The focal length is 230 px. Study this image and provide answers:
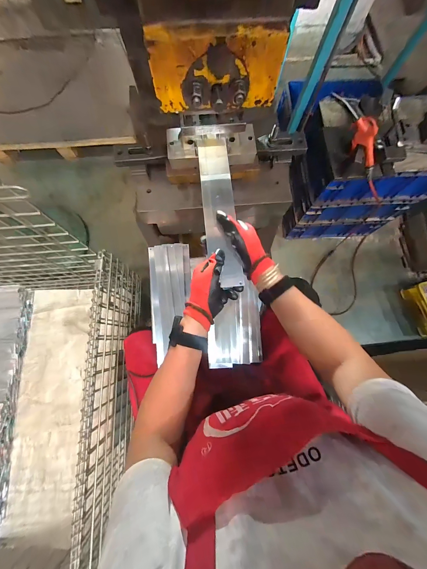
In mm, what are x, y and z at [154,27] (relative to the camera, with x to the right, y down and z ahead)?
(-66, -290, 260)

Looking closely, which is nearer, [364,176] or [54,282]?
[364,176]

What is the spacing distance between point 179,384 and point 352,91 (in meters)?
1.051

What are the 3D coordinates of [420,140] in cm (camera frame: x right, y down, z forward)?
(70.3, -48.7, 78.2)

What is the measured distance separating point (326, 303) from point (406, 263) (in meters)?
0.506

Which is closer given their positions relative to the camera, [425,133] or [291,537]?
[291,537]

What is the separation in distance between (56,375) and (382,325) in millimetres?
1487

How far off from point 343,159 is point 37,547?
5.335 feet

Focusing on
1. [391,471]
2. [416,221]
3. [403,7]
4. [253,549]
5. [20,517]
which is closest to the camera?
[253,549]

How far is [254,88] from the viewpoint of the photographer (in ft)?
1.053

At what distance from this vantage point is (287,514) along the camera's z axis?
0.198 metres

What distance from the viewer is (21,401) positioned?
90.9 centimetres

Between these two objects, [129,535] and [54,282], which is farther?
[54,282]

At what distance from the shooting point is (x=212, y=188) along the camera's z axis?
0.462 metres

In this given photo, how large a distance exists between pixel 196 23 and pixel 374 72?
5.690 feet

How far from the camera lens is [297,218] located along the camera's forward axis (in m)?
1.076

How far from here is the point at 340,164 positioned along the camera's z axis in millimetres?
729

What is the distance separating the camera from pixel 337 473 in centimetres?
21.6

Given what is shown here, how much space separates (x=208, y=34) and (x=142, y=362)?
0.670 metres

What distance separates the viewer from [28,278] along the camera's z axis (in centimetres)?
90.9

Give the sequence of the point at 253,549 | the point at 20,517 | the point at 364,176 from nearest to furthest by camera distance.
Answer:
the point at 253,549 < the point at 364,176 < the point at 20,517

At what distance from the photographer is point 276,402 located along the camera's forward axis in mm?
299

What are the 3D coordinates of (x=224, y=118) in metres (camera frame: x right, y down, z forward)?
(0.020, -0.295, 0.410)
